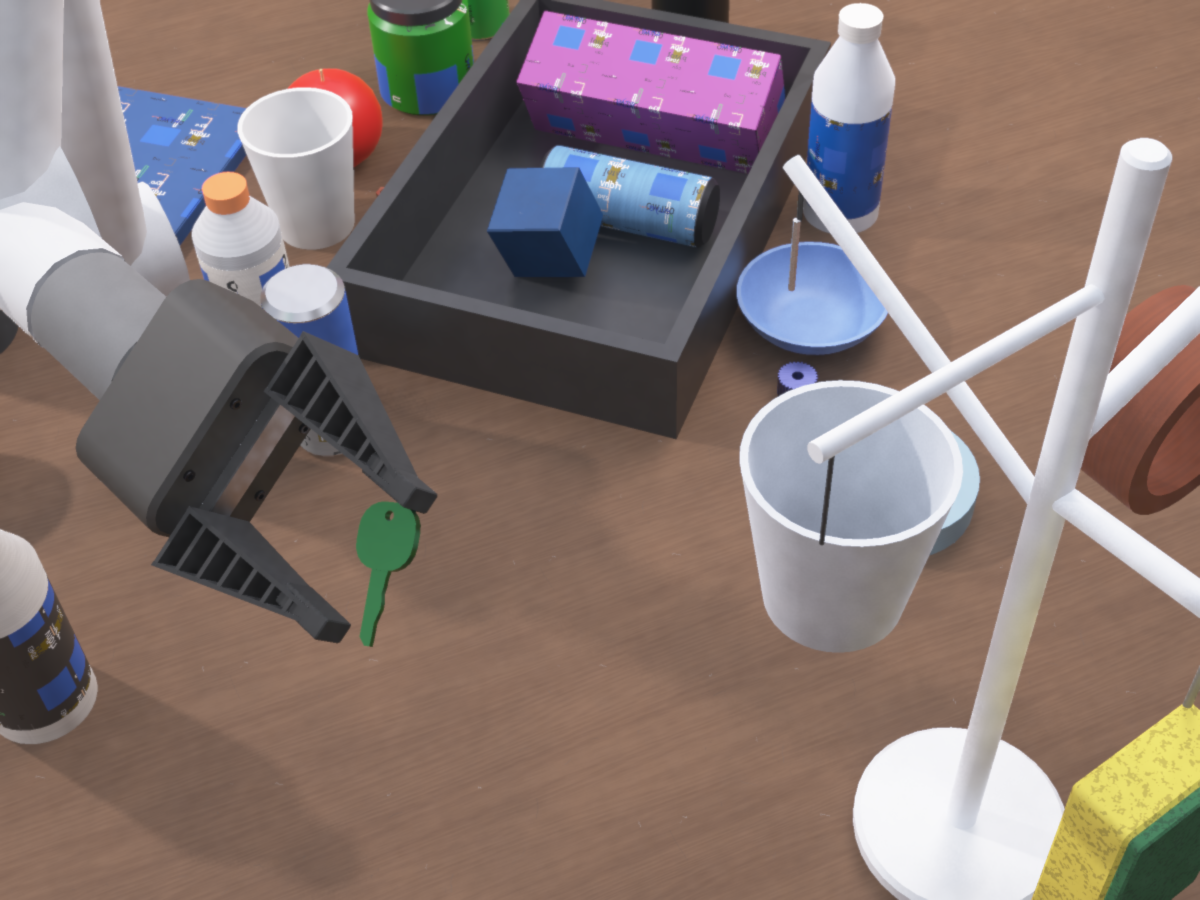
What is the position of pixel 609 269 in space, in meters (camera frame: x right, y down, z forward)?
(0.007, -0.136, 1.199)

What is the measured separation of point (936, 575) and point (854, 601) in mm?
422

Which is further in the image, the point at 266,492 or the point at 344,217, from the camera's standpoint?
the point at 344,217

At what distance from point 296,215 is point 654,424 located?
33.2 cm

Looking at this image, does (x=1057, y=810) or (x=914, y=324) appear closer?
(x=914, y=324)

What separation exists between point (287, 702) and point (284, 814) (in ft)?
0.248

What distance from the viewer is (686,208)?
3.857 feet

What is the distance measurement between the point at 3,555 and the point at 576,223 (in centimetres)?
48.2

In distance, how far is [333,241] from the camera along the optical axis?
1230mm

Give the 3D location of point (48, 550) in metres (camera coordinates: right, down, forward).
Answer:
(-0.361, 0.066, 1.038)

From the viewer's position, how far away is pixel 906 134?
1303 mm

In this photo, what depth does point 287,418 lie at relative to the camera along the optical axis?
2.090ft

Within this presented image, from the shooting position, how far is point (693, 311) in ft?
3.482

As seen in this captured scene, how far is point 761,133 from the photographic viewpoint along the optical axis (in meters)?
1.224

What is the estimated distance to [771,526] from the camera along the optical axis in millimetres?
578

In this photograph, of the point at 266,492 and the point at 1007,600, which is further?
the point at 1007,600

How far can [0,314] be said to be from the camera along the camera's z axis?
1.151 meters
